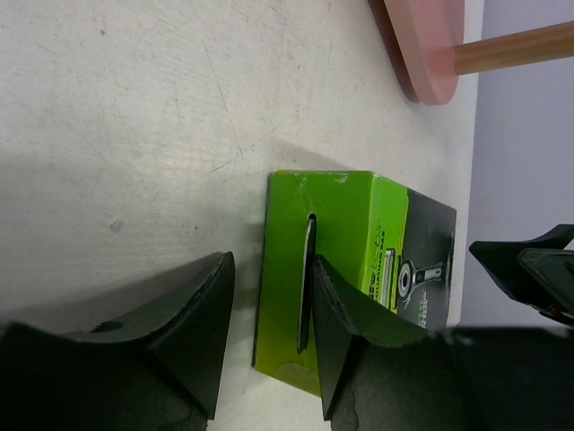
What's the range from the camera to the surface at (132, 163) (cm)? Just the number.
11.4
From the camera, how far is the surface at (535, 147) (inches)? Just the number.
25.6
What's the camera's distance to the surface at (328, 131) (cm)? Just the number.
21.7
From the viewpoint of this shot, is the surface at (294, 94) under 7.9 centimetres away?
No
